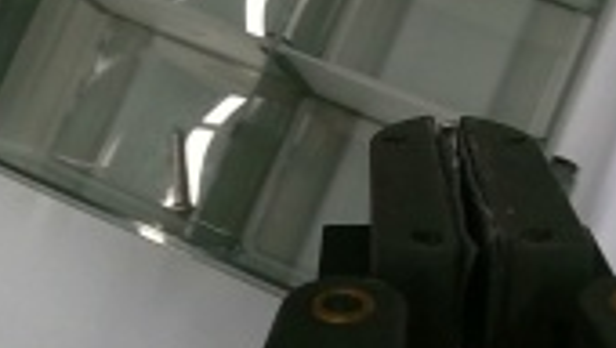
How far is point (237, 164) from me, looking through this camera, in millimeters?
215 mm
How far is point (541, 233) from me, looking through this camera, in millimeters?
82 mm
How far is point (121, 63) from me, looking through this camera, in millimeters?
229 mm
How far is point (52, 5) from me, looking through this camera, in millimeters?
234 mm
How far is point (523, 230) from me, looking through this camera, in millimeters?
82 mm
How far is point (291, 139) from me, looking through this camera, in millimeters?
215 mm
